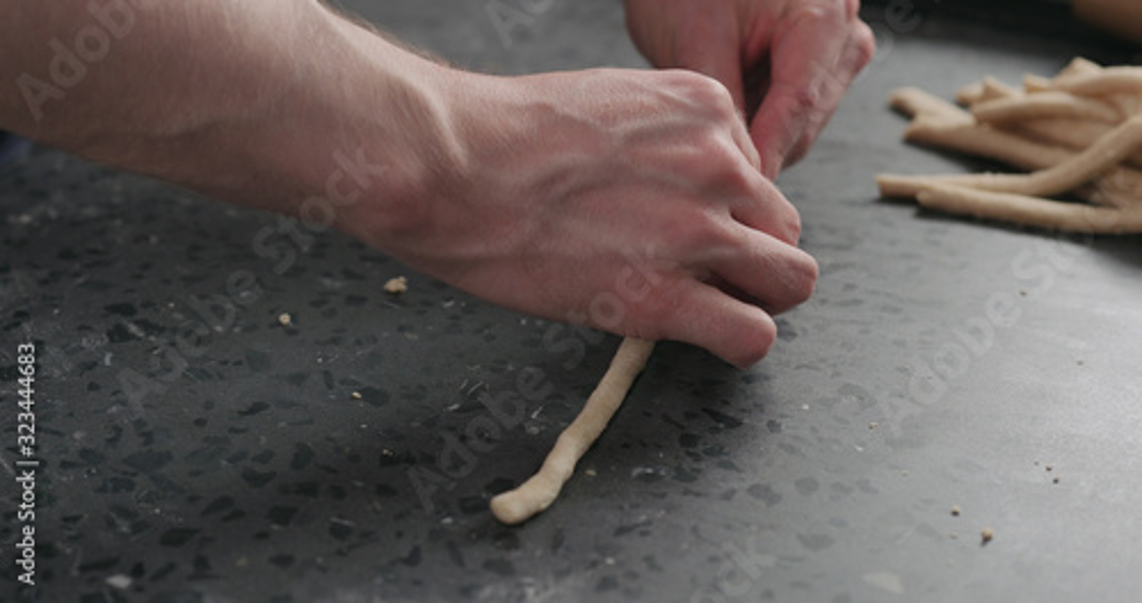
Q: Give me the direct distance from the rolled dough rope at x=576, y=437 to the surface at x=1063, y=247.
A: 22 cm.
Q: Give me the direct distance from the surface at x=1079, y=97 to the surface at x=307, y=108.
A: 32 cm.
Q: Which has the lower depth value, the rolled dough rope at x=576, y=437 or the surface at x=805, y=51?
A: The rolled dough rope at x=576, y=437.
